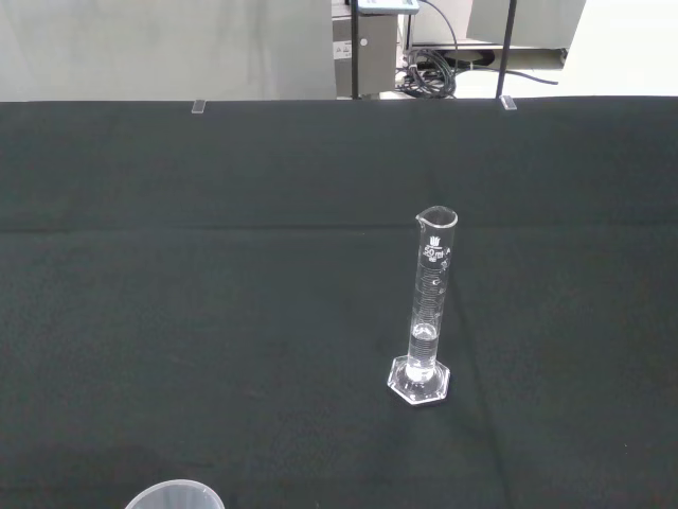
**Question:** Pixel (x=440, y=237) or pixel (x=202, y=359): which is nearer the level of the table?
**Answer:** Pixel (x=202, y=359) is lower.

